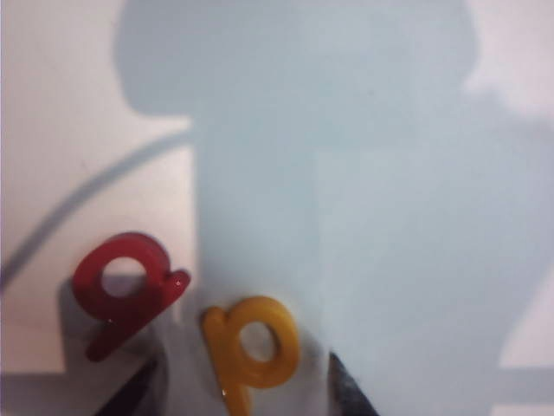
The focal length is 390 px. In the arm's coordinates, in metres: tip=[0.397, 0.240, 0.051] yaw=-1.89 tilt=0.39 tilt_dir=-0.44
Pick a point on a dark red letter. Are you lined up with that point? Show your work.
Dark red letter: pixel (125, 290)
Where the gripper would land: (246, 344)
Gap right in the image ~ -0.030 m
Gap up in the image ~ 0.014 m
Image right, in the arm's axes = (cos(yaw), sin(yaw)) = (cos(-1.89), sin(-1.89)) = (-0.314, -0.949)
Image up, in the arm's axes = (-sin(yaw), cos(yaw)) = (0.949, -0.314)
Move = gap right * image right + gap up * image up = -0.030 * (-0.314, -0.949) + 0.014 * (0.949, -0.314) = (0.023, 0.024) m
Target = tip + move = (0.397, 0.240) + (0.023, 0.024) = (0.420, 0.264) m
Length of the move = sqrt(0.023**2 + 0.024**2) = 0.033 m
Lined up (within 0.02 m)? 0.033 >= 0.02, so no
